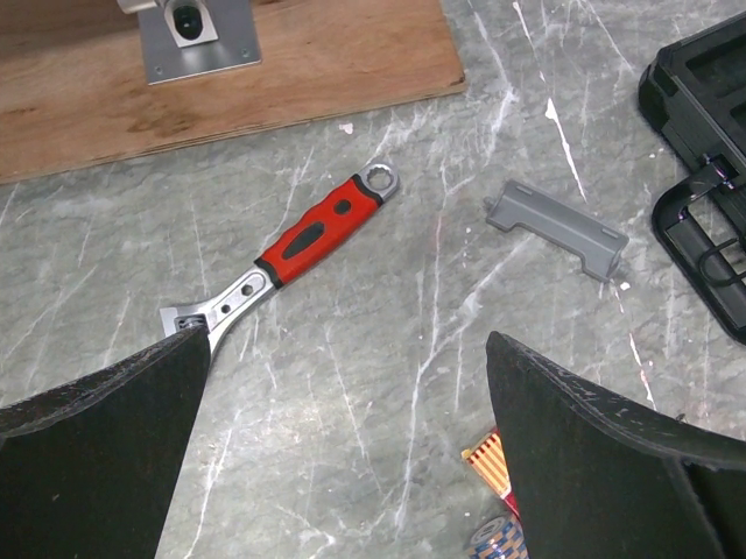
Looking at this frame, should the TCP go left to align with the grey plastic clip? Write 1 for yes and 0 for no.
Answer:
0
How far must the arm move sideways so the gripper is aligned with the red-handled wrench, in cm? A rough figure will do. Digits only. Positive means right.
Answer:
-2
In this image, how far are the gripper's fingertips from the case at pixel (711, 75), in cm? A rough figure will do. Digits only.
Answer:
43
